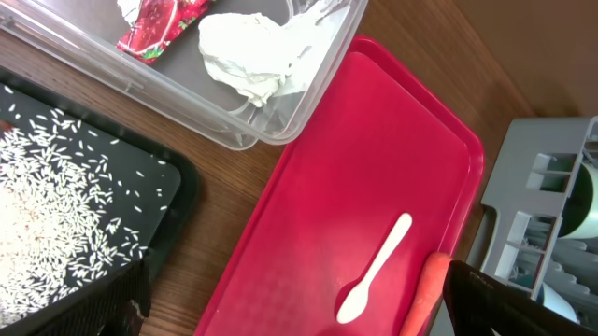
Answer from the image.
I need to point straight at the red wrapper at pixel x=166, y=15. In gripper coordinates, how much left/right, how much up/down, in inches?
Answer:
Shift 4.2 in left and 3.0 in up.
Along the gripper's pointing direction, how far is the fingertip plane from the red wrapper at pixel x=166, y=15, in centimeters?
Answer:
20.4 cm or so.
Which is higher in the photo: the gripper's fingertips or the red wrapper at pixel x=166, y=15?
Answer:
The red wrapper at pixel x=166, y=15 is higher in the photo.
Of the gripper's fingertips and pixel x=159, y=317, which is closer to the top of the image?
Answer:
The gripper's fingertips are closer to the top edge than pixel x=159, y=317.
